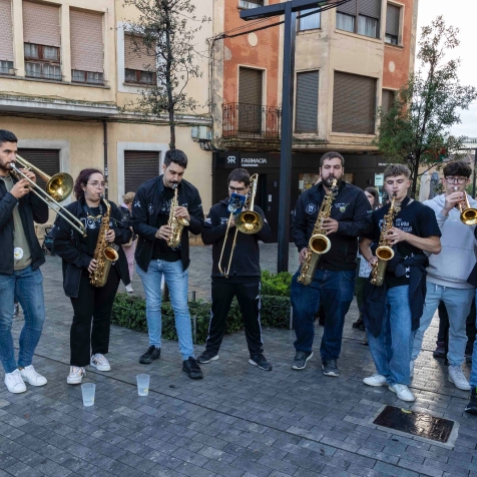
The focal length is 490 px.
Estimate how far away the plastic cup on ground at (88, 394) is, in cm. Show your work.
Endpoints: (88, 382), (88, 406)
Physical size ≈ 21.3 cm
Size in the image = 406 - 382 = 24 px
Distance from the camera = focal length · physical size / size in the image = 490 · 21.3 / 24 = 434.9 cm
